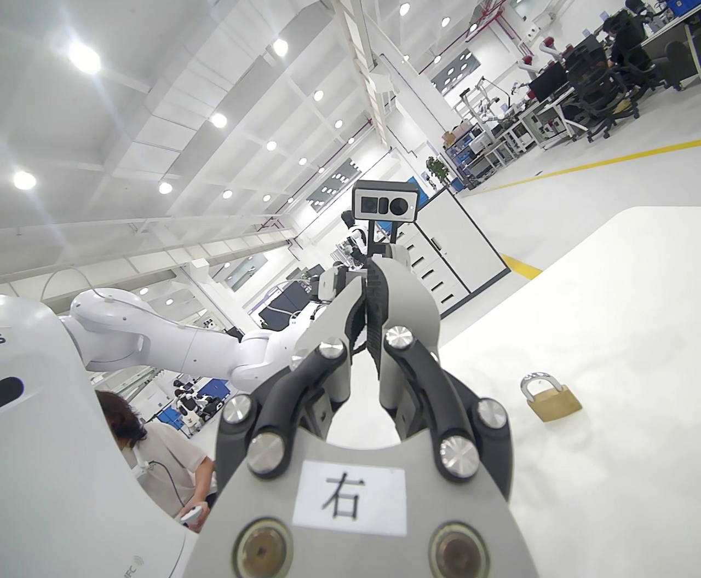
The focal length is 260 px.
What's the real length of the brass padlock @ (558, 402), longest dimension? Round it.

The longest visible dimension of the brass padlock @ (558, 402) is 2 in.

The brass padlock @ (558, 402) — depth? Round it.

From the viewpoint of this photo, the brass padlock @ (558, 402) is 10 in away.

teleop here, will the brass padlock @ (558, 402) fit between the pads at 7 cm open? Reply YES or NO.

YES.

